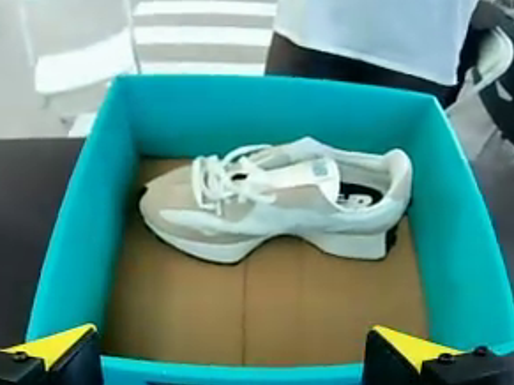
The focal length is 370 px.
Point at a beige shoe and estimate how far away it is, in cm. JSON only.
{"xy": [281, 196], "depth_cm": 33.2}
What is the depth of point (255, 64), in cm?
202.6
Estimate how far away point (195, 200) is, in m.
0.363
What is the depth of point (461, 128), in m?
1.747
